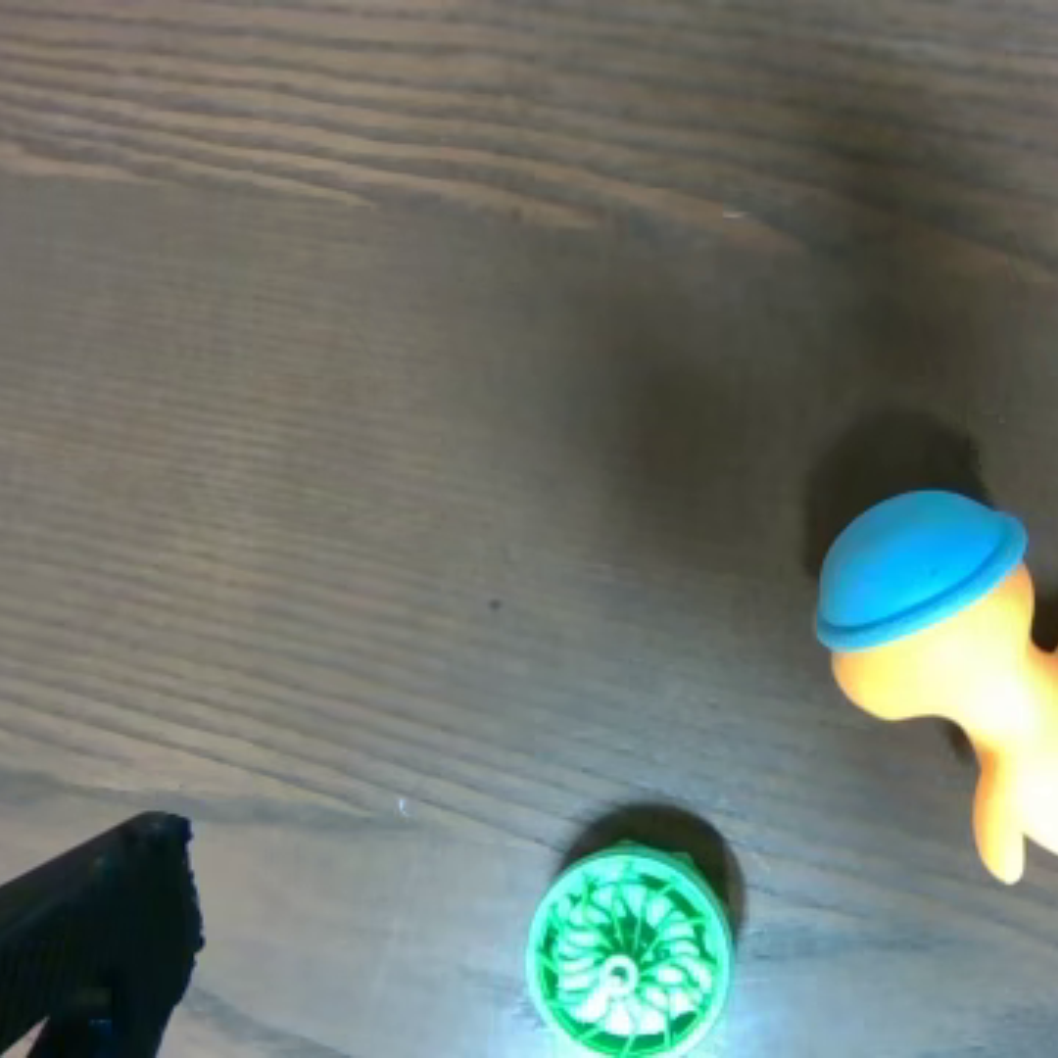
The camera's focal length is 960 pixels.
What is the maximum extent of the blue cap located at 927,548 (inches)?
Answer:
1.8
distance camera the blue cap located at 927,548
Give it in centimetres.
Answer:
21.4
